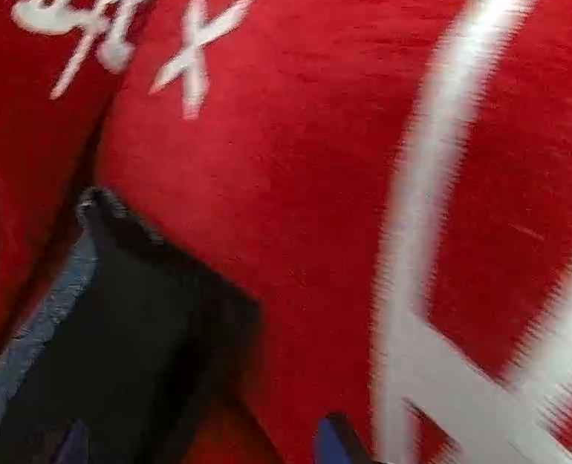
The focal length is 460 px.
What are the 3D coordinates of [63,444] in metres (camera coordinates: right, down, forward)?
(-0.052, 0.050, 0.088)

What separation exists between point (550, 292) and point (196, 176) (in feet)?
0.466

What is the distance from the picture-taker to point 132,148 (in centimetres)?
22.8

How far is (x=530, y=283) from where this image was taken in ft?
0.305

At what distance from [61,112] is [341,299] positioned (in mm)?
209

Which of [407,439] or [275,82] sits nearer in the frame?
[407,439]

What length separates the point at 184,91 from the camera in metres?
0.200

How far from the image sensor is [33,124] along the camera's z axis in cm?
23.7

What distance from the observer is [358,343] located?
0.127 metres

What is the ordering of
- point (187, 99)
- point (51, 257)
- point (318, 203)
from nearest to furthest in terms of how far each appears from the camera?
1. point (318, 203)
2. point (187, 99)
3. point (51, 257)

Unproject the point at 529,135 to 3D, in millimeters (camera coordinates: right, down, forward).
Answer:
(60, -26, 98)

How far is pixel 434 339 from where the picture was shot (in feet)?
0.361

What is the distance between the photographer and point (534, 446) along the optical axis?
0.085m

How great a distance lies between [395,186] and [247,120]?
7.0 centimetres

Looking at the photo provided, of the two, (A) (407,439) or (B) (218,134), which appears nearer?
(A) (407,439)

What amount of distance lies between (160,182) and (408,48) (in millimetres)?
130

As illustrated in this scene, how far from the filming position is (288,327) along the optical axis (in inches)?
5.73
